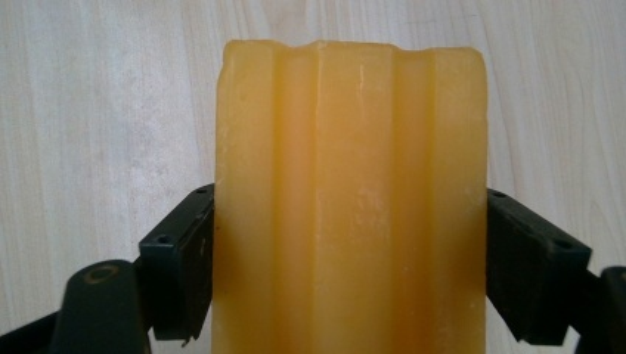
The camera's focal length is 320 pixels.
1. Depth of the ribbed yellow-orange soap bar @ column 352, row 192 from the viewer?
about 7.6cm
2. Depth-wise, the point at column 62, row 213 or the point at column 570, row 111: which comes first?
the point at column 62, row 213
3. What is the true 3D distance from the ribbed yellow-orange soap bar @ column 352, row 192 to the point at column 381, row 239?
about 1.3cm
4. Where along the depth axis is the point at column 301, row 62, counting from the camera?
about 7.9cm
5. From the camera, how far is the point at column 22, row 210?
about 16.9cm
6. Give me the range from the camera to the point at column 332, row 98.
about 7.7cm
7. Estimate the extra distance from the camera to the point at column 191, row 24 compared with the point at column 381, row 239.
about 10.6cm
8. Distance of the point at column 191, row 24 relative to the point at column 332, row 98?
about 14.5cm
